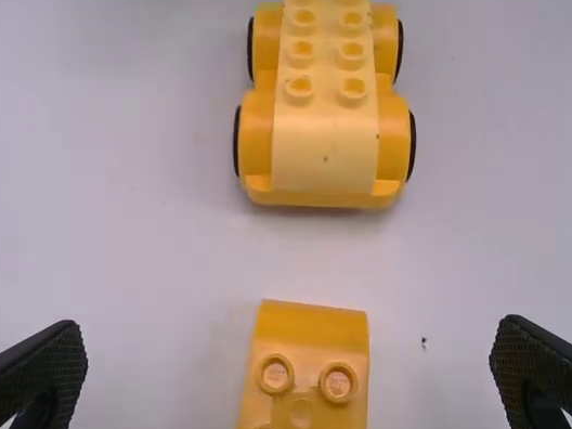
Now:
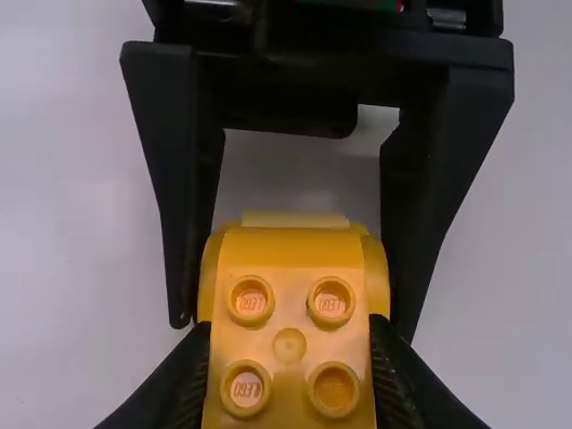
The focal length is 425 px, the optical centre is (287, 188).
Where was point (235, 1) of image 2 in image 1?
out of view
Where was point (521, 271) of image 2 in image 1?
[536, 61]
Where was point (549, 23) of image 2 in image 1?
out of view
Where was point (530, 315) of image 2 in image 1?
[545, 89]
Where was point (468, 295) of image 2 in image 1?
[493, 78]
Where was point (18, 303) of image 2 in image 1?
[129, 98]
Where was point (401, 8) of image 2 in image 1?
out of view
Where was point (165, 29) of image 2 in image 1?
moved
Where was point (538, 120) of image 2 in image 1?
out of view
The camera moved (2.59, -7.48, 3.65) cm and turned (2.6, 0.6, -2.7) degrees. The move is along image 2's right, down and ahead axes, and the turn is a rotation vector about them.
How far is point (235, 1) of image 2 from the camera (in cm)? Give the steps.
Same point in image 1: out of view, so can't triangulate
Depth by eye ≈ 11.1 cm
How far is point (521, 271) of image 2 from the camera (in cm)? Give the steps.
Same point in image 1: (536, 61)
Lens distortion: small
With the camera's turn undone = (536, 61) rotated by (-2.6, -0.6, 2.7) degrees = (532, 94)
Shift in y = 94 − 271 = -177 px
Pixels from centre = 94 − 188 = -94 px
Depth = (focal length × move down − pixels from centre × move ahead) / shift = (425 × (-7.48) − (-94) × 3.65) / (-177) = (-3179 − (-343.1)) / (-177) = -2835.9 / (-177) = 16.0 cm
